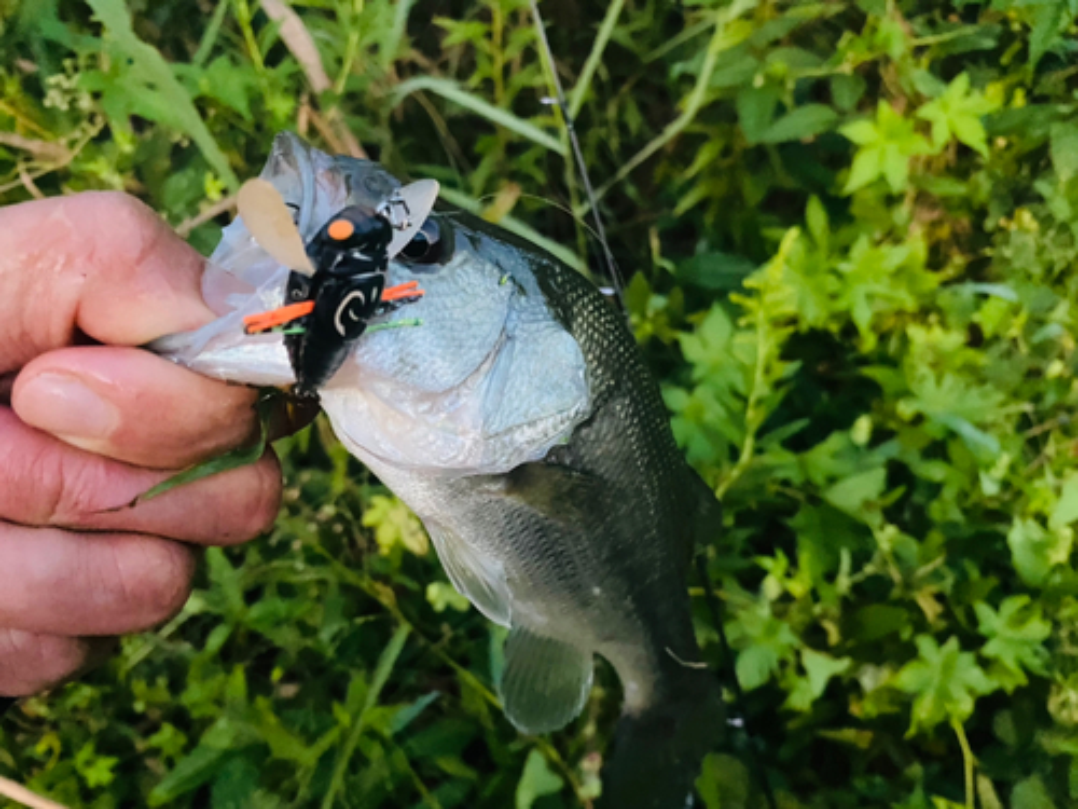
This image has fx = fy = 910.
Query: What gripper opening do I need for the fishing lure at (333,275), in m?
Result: 0.028
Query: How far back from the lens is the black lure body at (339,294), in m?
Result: 0.140
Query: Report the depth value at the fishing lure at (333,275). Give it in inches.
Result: 5.4
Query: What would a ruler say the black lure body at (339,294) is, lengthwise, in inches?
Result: 1.2
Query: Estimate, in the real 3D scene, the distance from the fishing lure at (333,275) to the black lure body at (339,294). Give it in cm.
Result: 0.4
